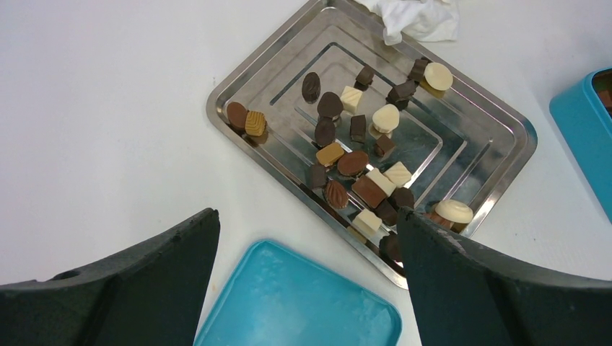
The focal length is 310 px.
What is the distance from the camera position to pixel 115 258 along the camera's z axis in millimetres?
87

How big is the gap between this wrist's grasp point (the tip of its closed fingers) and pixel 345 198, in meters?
0.210

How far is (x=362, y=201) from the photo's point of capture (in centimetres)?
35.7

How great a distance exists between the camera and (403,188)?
35.0 cm

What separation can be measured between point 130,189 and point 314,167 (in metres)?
0.229

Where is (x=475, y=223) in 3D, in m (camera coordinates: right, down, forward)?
(0.185, 0.055, 0.348)

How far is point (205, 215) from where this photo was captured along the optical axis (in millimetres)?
130

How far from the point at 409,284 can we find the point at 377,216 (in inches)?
8.67

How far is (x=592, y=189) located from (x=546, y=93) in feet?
0.423

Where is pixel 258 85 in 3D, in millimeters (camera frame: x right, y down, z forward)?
(-69, -117, 411)

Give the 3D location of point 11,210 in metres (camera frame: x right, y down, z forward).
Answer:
(-0.368, 0.045, 0.379)

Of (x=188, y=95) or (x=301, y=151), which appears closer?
(x=301, y=151)

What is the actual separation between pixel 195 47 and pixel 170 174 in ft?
0.605

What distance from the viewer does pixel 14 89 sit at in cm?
42.3

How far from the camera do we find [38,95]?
42.0 centimetres

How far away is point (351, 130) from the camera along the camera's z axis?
1.225ft

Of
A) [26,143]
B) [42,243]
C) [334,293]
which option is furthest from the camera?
[26,143]

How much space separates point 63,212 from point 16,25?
301mm

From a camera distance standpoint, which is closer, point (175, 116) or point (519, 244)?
point (519, 244)

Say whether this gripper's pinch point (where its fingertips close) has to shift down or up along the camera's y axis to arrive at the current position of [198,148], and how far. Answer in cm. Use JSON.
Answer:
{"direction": "up", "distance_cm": 5.1}

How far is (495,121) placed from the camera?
38.7cm

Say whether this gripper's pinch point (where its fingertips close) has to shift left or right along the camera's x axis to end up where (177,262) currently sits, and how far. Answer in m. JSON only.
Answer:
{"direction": "left", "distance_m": 0.041}

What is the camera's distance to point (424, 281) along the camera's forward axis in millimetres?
111

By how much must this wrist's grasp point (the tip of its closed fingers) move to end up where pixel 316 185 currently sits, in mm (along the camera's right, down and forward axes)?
(8, -5, 206)

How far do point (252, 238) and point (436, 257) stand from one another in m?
0.286

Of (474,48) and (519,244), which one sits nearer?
(519,244)

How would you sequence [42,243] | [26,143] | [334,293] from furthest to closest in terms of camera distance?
1. [26,143]
2. [42,243]
3. [334,293]
